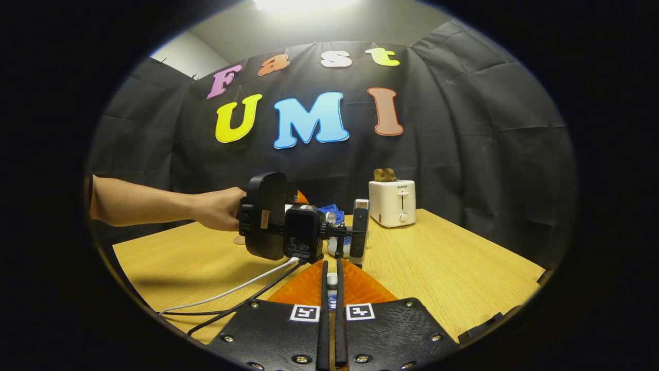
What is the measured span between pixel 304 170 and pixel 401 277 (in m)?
0.616

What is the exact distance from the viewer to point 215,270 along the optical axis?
257mm

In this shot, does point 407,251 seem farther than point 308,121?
No

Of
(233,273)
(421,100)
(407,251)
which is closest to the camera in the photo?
(233,273)

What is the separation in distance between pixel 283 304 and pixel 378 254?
0.318 m

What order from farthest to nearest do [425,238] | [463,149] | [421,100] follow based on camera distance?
[421,100] > [463,149] > [425,238]

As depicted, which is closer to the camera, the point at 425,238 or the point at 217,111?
the point at 425,238

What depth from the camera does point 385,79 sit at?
680mm

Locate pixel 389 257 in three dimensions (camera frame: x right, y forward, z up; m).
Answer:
(0.129, 0.310, -0.167)

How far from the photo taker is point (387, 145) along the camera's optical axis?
2.324ft

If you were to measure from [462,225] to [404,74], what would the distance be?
3.208 feet

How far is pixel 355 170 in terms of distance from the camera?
72.1 cm

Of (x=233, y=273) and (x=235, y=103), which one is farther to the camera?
(x=235, y=103)

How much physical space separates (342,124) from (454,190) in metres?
0.632

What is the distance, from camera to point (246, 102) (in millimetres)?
709

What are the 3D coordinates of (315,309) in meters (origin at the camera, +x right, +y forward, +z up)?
(-0.008, 0.063, -0.070)

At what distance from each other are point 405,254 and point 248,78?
1.301 metres

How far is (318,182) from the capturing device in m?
0.731

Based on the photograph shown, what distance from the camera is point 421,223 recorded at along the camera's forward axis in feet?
1.629

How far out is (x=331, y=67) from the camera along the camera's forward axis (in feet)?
2.289

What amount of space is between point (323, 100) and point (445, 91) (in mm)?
670

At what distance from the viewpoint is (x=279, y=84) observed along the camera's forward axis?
28.30 inches

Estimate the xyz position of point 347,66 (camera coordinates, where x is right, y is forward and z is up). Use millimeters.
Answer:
(98, 689, 807)
